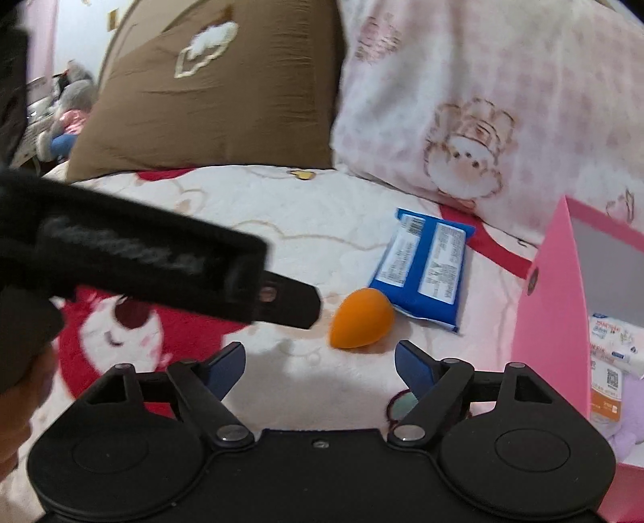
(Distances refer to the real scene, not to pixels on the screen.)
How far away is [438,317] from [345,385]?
0.286ft

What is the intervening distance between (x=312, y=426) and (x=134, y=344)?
0.536 feet

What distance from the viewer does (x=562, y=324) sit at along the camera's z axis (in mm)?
116

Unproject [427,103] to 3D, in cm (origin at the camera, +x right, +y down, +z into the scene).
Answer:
(12.3, -19.9, 28.3)

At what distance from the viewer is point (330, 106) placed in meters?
0.369

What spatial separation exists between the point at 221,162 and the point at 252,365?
1.083ft

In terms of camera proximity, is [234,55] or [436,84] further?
[234,55]

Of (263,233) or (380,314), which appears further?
(263,233)

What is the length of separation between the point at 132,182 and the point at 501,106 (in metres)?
0.559

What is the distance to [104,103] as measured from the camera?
44.3 cm

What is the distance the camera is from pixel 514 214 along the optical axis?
0.281 m

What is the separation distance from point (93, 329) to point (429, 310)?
0.300m

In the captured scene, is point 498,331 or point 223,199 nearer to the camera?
point 498,331

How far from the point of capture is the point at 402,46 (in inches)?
10.26

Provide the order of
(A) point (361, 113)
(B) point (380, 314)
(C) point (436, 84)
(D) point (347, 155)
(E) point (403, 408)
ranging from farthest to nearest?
(D) point (347, 155)
(A) point (361, 113)
(C) point (436, 84)
(B) point (380, 314)
(E) point (403, 408)

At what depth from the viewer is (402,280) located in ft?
0.776

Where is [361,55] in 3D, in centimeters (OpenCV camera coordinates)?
(5.3, -28.4, 30.2)

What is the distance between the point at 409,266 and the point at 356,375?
10.2 centimetres

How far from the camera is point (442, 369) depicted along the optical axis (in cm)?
9.2

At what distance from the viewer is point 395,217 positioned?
317 mm

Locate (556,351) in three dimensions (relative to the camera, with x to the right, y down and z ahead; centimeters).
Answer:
(12.0, 3.7, 11.3)

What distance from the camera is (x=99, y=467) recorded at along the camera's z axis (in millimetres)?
37

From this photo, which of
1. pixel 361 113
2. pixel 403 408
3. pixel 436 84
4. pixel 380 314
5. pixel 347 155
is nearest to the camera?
pixel 403 408
